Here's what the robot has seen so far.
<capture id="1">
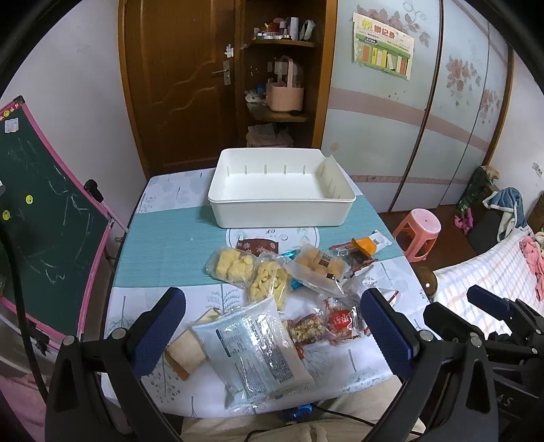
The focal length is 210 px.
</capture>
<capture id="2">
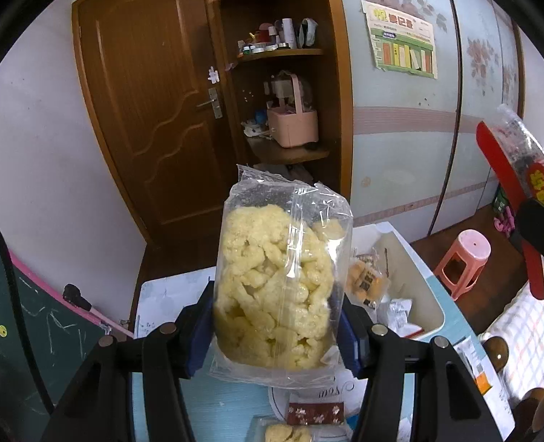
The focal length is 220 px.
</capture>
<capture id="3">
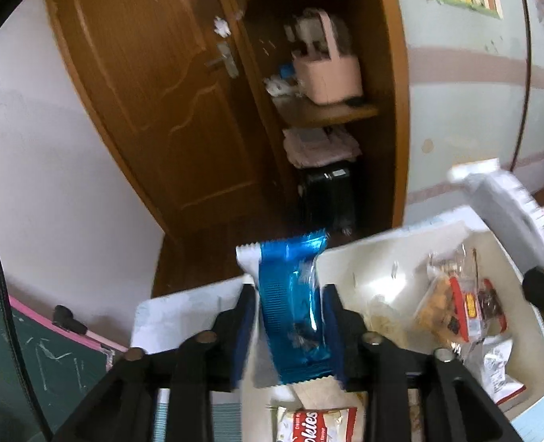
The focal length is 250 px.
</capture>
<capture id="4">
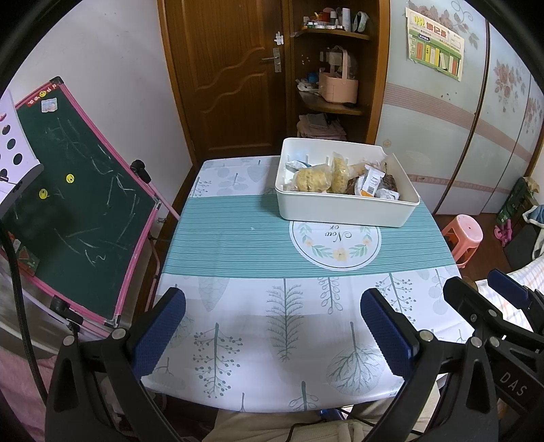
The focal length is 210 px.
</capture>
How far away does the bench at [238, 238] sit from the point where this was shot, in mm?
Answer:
The bench at [238, 238] is at a depth of 436 mm.
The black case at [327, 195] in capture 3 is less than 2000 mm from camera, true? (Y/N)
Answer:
Y
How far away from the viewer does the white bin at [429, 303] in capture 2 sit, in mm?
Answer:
The camera sees the white bin at [429, 303] in capture 2 at a depth of 272 mm.
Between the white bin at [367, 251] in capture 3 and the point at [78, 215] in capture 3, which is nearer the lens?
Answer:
Checking the point at [78, 215] in capture 3 against the white bin at [367, 251] in capture 3, the one with less depth is the white bin at [367, 251] in capture 3.
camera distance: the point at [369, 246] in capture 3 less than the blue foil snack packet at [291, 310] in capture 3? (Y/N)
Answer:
N
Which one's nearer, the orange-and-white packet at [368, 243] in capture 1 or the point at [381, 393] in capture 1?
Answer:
From the camera's viewpoint, the closer of the orange-and-white packet at [368, 243] in capture 1 and the point at [381, 393] in capture 1 is the point at [381, 393] in capture 1.
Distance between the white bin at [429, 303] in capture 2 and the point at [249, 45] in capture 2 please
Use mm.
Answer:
The estimated distance from the point at [249, 45] in capture 2 to the white bin at [429, 303] in capture 2 is 1215 mm.
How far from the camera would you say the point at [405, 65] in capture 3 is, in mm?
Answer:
The image puts the point at [405, 65] in capture 3 at a depth of 472 mm.
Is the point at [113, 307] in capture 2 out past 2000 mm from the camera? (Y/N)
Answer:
N
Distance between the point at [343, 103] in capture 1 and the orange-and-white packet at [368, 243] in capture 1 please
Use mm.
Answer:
Between the point at [343, 103] in capture 1 and the orange-and-white packet at [368, 243] in capture 1, the distance is 845 mm.
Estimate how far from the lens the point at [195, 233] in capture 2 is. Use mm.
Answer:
From where the picture was taken, the point at [195, 233] in capture 2 is about 1628 mm away.
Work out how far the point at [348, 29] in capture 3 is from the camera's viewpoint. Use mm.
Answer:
The point at [348, 29] in capture 3 lies at roughly 555 mm from the camera.
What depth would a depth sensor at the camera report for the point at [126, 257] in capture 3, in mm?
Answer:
The scene depth at the point at [126, 257] in capture 3 is 1110 mm.
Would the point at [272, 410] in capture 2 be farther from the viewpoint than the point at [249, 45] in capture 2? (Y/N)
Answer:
N
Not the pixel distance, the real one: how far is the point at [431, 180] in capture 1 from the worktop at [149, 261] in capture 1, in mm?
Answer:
Taking depth into account, the point at [431, 180] in capture 1 and the worktop at [149, 261] in capture 1 are 1960 mm apart.
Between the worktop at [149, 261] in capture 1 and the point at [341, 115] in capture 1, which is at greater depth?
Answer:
Measured from the camera, the farther of the worktop at [149, 261] in capture 1 and the point at [341, 115] in capture 1 is the point at [341, 115] in capture 1.
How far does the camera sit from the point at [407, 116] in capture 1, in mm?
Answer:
In camera coordinates, the point at [407, 116] in capture 1 has a depth of 934 mm.
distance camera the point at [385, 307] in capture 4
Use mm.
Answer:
The camera's distance to the point at [385, 307] in capture 4 comes out to 77 mm.
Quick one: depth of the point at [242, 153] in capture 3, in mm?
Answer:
Relative to the camera, the point at [242, 153] in capture 3 sits at a depth of 1316 mm.
